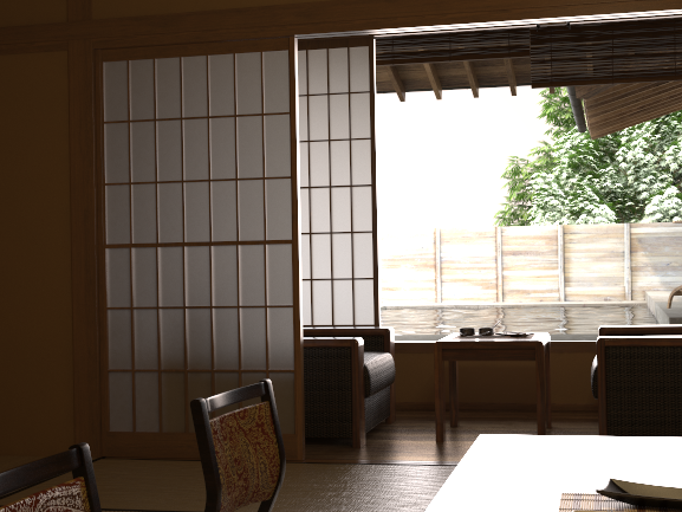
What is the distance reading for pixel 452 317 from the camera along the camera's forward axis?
9.93m

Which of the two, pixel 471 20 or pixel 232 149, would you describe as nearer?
pixel 471 20

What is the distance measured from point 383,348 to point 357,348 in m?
0.75

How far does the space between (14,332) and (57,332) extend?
0.74 feet

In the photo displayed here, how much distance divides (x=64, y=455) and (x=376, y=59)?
15.5ft

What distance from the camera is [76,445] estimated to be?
217 centimetres

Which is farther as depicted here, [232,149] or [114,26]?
[232,149]

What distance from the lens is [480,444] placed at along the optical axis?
310 cm

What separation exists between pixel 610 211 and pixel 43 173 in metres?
11.9

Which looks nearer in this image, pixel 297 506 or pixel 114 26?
pixel 297 506

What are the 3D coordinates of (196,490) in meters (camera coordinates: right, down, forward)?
(-0.58, 0.94, 4.25)

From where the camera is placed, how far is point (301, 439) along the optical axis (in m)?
4.79

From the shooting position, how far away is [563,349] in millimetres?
6115

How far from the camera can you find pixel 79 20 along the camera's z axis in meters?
5.04

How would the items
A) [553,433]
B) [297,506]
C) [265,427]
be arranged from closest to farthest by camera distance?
[265,427], [297,506], [553,433]

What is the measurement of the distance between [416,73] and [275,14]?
3.22 metres

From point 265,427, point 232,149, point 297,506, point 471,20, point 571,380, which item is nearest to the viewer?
point 265,427

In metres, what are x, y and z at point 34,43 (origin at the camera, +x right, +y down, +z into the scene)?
(-1.47, -1.02, 5.10)

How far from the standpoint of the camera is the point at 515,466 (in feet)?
9.04

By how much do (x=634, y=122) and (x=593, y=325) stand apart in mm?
3166

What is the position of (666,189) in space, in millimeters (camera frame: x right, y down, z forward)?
(4914, -1000, 15621)

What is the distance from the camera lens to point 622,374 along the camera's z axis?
15.6 ft

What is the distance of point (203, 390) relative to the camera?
7.94 metres
